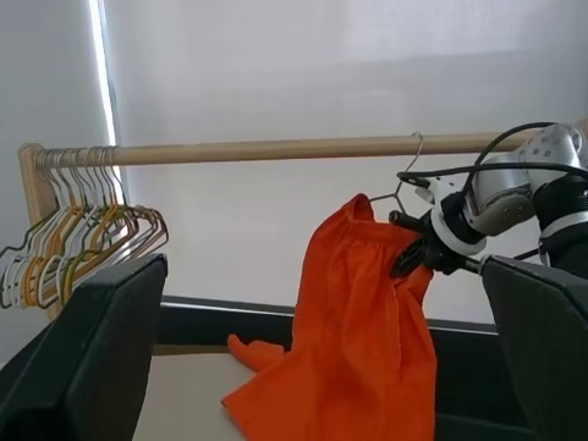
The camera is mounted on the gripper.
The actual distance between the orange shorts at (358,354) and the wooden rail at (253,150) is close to 0.306 metres.
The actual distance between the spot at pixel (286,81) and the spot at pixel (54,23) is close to 0.424 metres.
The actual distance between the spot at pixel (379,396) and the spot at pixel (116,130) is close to 0.716 metres.
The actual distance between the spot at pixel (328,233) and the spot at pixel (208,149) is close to 0.223 metres.
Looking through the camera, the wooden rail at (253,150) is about 0.668 metres away.
